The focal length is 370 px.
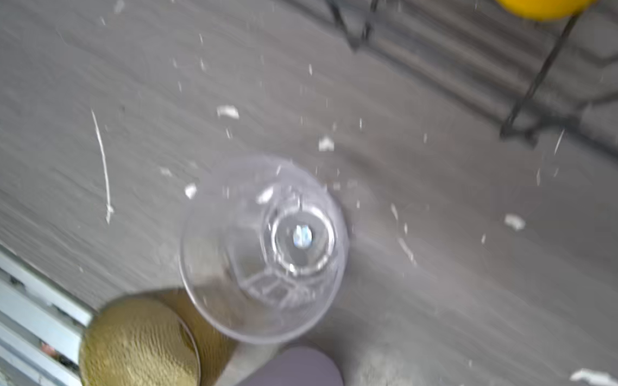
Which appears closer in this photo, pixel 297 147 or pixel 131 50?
pixel 297 147

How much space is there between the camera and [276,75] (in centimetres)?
27.2

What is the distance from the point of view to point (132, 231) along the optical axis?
0.294 meters

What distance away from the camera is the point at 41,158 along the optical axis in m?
0.315

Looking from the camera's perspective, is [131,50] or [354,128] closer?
[354,128]

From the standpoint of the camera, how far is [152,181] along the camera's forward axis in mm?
292

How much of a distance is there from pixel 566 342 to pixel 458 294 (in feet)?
0.248

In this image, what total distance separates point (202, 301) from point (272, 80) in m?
0.155

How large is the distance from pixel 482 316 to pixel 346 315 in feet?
0.305

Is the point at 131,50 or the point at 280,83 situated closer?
the point at 280,83

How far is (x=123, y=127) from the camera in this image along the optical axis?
0.299 metres

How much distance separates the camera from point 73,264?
305 mm

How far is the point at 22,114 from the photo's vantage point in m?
0.321

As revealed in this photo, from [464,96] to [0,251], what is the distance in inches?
14.80

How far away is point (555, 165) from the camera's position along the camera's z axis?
0.225 meters

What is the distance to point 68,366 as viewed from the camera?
302 millimetres

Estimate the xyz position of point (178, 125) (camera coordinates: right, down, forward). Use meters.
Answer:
(-0.094, -0.044, 0.288)

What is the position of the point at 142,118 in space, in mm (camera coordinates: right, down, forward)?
(-123, -50, 296)

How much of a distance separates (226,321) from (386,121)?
158mm

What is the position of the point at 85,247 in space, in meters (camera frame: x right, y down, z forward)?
(-0.173, 0.042, 0.303)

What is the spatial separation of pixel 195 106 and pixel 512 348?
0.904ft
